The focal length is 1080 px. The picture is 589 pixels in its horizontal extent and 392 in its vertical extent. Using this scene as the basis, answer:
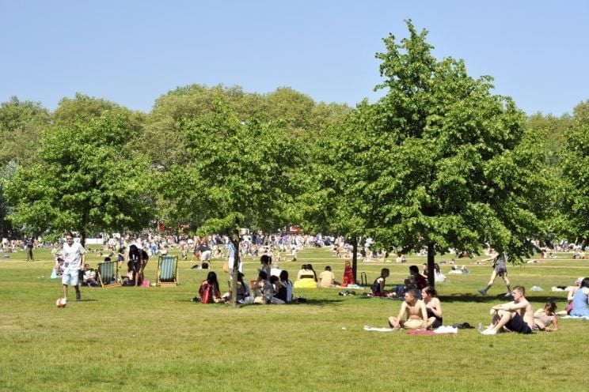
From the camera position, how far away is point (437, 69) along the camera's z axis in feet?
113

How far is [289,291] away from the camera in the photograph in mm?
31719

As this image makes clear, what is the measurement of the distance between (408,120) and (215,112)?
7.62 meters

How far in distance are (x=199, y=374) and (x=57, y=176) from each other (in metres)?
29.0

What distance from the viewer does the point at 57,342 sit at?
19234 millimetres

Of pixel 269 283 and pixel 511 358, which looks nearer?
pixel 511 358

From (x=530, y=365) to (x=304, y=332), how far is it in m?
6.02

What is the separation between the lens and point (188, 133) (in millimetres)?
28984

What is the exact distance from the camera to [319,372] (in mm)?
15914

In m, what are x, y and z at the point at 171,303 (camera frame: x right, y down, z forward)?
(-3.47, 3.02, 30.52)

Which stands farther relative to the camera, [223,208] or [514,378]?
[223,208]

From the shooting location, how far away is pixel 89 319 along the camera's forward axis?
79.3ft

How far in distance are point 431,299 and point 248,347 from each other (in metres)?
5.35

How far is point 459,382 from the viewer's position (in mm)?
15031

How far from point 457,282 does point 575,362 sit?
29.4 m

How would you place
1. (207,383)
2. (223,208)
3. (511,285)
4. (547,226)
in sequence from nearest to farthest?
(207,383) → (223,208) → (547,226) → (511,285)

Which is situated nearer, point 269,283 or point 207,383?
point 207,383

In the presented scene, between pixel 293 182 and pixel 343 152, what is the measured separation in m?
13.0

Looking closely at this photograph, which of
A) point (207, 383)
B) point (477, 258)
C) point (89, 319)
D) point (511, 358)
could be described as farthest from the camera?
point (477, 258)

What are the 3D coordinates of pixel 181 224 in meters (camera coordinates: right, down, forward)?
(-3.41, 0.85, 32.72)

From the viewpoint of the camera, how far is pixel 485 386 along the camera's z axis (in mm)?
14711

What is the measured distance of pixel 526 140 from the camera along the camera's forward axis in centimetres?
3466

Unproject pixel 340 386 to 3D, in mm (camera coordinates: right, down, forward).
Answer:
(617, 2581, 14680)
